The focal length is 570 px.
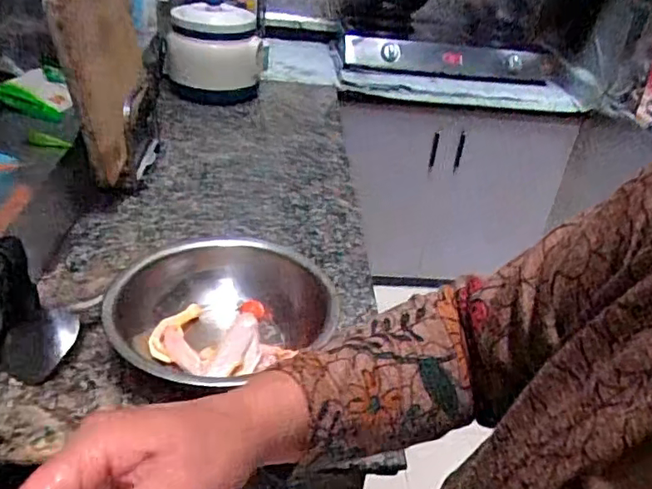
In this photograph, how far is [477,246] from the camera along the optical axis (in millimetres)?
2100

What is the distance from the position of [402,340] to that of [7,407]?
0.500m

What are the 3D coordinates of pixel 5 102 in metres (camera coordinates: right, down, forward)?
(-0.553, -0.245, 0.996)

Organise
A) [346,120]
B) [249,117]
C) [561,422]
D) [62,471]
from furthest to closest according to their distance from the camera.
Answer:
[346,120], [249,117], [561,422], [62,471]

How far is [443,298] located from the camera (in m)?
0.406

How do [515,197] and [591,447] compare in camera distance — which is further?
[515,197]

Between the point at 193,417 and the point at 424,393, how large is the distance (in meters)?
0.165

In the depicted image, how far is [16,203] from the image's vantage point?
34.14 inches

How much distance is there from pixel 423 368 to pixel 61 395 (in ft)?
1.577

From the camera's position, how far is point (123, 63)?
43.52 inches

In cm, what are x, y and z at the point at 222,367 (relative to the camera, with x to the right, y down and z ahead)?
(-12.1, 14.4, 66.9)

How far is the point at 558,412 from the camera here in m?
0.275

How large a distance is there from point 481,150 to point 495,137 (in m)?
0.061

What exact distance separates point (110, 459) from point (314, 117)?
1.352 metres

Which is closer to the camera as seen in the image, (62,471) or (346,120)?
(62,471)

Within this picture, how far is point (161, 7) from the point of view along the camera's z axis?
1477 mm

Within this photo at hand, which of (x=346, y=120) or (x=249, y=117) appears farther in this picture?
(x=346, y=120)

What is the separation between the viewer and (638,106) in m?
1.532

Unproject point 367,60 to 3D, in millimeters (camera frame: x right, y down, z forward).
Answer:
(135, -591, 1834)

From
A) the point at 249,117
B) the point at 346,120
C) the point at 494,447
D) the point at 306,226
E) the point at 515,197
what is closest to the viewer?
the point at 494,447

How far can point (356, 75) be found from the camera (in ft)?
5.967

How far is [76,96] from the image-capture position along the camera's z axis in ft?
2.994
